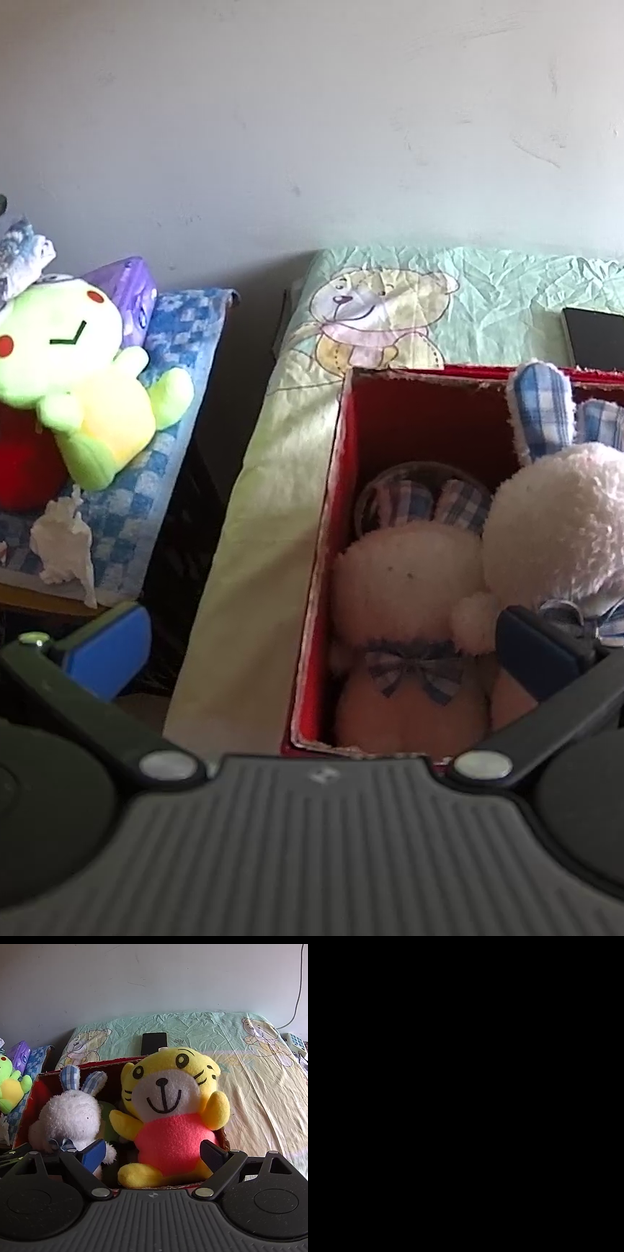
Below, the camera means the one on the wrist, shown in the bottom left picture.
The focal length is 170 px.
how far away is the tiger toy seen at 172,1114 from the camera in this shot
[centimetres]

Maybe 18.0 cm.

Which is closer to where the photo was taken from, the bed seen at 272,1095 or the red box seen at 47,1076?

The nearer one is the red box.

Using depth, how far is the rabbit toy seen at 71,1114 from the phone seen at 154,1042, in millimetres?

About 361 mm apart.

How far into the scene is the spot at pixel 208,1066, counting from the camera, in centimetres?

About 19.2 cm.

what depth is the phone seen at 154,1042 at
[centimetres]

That's 47.3 cm.

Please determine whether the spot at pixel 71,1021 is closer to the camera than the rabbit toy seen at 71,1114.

no

